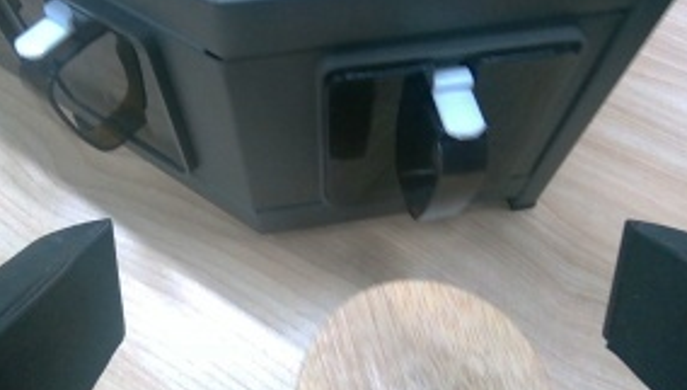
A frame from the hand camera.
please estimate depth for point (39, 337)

6.7 cm

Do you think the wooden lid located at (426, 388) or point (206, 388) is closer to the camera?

the wooden lid located at (426, 388)

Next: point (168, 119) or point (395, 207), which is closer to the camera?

point (168, 119)

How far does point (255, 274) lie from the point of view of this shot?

23.9 cm

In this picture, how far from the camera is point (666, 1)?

16.1 cm

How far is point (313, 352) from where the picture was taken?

13.9 cm

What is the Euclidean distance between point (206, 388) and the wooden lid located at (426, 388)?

11.2 cm

